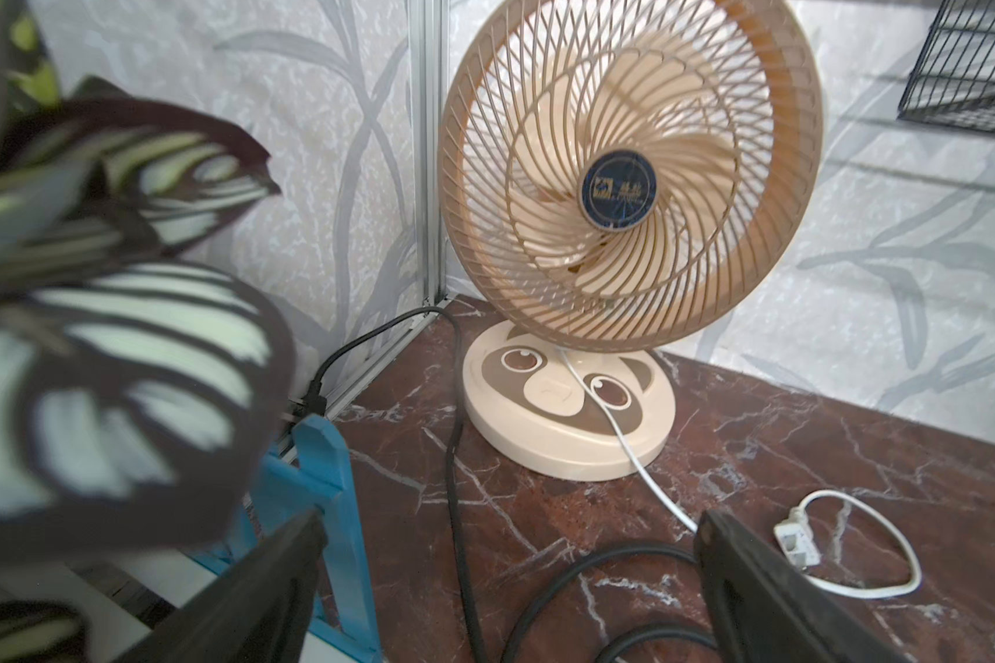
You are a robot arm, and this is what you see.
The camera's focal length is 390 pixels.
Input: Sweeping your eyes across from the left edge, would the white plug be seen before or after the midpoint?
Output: after
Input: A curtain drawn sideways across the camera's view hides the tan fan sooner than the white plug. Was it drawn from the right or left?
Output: left
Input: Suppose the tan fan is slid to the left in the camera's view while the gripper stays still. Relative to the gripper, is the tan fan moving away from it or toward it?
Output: toward it
